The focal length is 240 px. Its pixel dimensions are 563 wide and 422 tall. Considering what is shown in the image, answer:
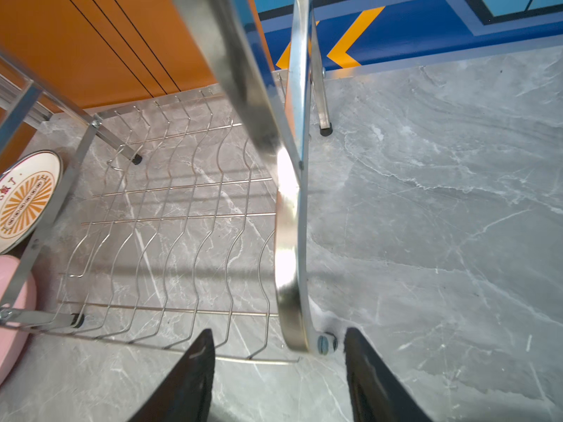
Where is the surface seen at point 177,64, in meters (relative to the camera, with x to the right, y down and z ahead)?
(-0.184, -0.244, 0.413)

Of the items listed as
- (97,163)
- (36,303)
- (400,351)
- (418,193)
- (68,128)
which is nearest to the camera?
(400,351)

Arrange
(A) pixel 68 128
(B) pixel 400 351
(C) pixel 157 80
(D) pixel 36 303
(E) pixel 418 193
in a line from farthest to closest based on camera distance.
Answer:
(A) pixel 68 128 → (C) pixel 157 80 → (D) pixel 36 303 → (E) pixel 418 193 → (B) pixel 400 351

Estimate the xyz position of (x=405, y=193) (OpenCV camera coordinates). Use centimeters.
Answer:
(12.9, -1.7, 24.9)

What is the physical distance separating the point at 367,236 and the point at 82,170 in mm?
492

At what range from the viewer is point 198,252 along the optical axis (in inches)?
11.30

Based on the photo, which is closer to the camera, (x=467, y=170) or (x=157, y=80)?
(x=467, y=170)

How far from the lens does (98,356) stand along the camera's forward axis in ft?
0.897

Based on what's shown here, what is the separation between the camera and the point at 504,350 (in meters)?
0.184

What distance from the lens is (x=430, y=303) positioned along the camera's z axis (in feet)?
0.681

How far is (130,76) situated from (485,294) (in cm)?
60.9

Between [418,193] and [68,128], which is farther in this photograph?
[68,128]

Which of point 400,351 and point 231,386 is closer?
point 400,351

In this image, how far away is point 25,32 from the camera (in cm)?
40.2

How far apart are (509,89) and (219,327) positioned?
39.6cm

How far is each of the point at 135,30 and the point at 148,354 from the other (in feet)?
1.440

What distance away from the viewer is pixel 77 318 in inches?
11.63

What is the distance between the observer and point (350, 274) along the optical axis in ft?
0.767

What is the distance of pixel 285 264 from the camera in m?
0.107

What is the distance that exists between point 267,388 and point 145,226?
0.246 m

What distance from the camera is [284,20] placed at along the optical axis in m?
0.327

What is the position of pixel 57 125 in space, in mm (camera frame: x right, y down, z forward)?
(-499, -180, 520)

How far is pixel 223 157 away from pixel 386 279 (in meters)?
0.252
